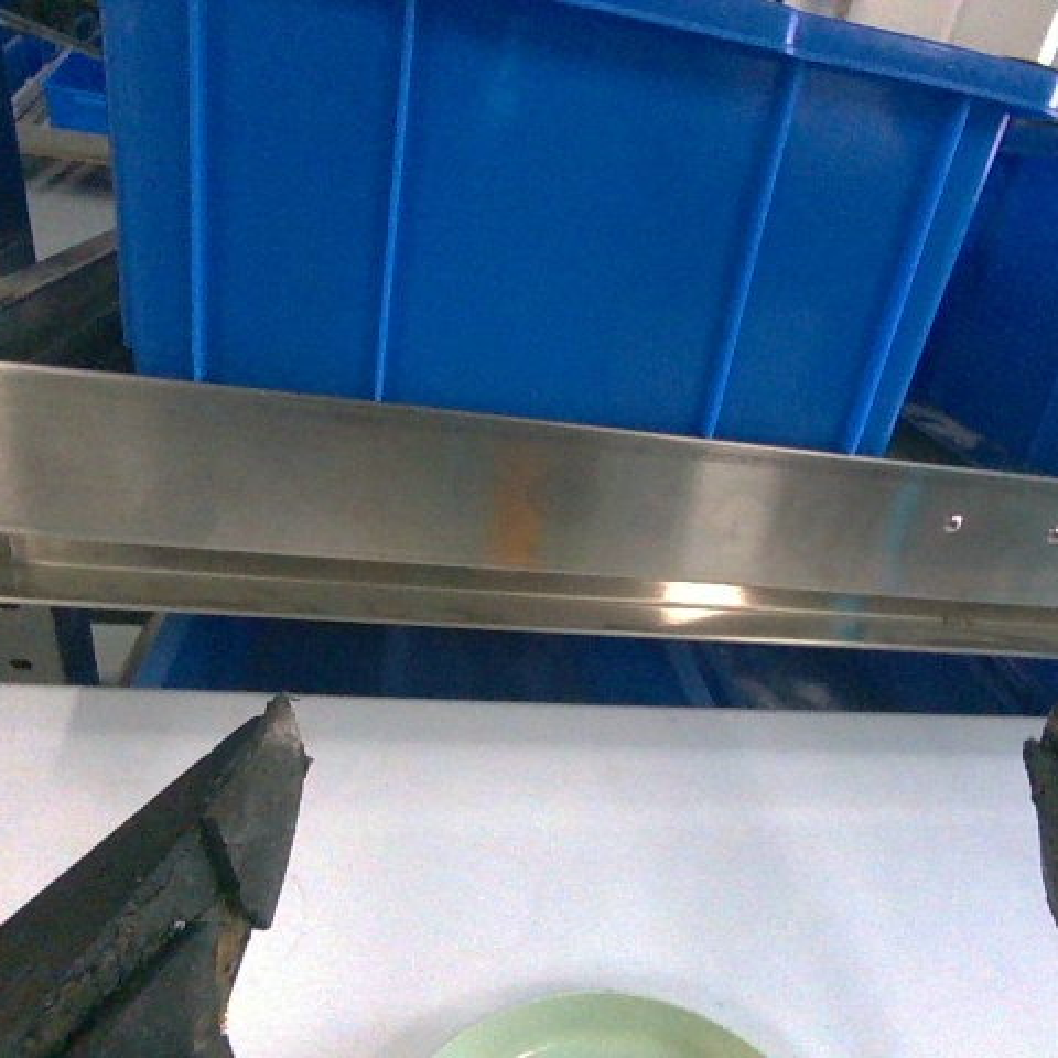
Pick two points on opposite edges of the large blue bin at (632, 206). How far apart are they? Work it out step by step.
Real span: about 31.2 cm
Edge pixels: (115, 151), (959, 242)
Span in pixels = sqrt((959 - 115)^2 + (242 - 151)^2) = 849 px
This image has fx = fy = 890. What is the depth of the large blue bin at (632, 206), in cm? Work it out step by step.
Distance = focal length * real span / span in pixels = 890 * 31.2 / 849 = 32.7 cm
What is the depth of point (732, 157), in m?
0.316
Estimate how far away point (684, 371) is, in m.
0.354
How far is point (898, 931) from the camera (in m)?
0.401
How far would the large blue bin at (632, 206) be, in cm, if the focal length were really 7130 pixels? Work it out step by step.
Distance = focal length * real span / span in pixels = 7130 * 31.2 / 849 = 262.0 cm
